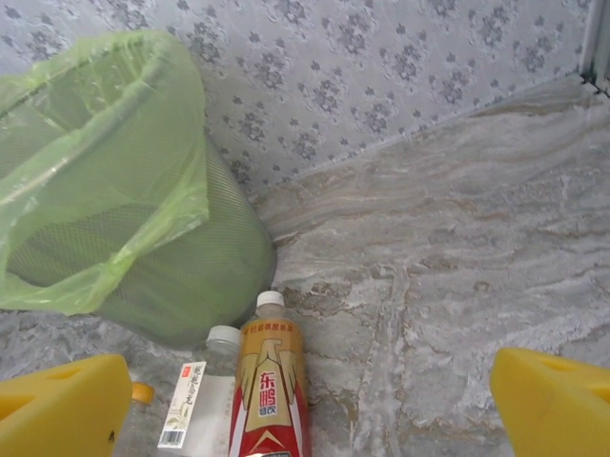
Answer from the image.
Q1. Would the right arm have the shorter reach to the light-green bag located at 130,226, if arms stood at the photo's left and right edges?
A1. No

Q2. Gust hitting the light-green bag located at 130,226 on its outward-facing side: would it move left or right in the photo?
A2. Right

